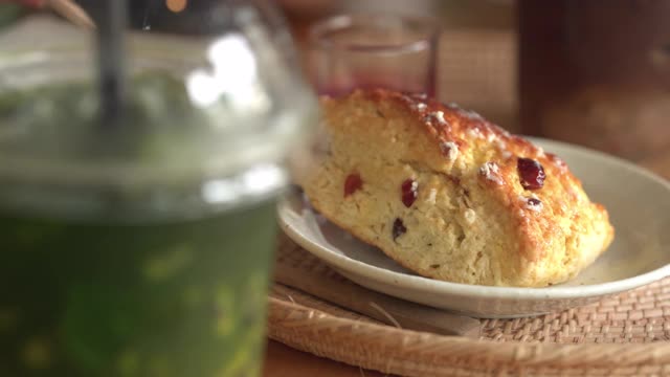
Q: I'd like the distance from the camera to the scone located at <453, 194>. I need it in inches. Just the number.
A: 20.5
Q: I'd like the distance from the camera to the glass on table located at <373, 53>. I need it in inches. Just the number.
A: 28.2
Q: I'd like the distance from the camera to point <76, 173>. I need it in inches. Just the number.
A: 14.6
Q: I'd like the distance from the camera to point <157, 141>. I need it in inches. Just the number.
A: 15.0
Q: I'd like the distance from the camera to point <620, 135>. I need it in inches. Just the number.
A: 25.9
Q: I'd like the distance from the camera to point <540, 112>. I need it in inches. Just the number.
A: 26.1
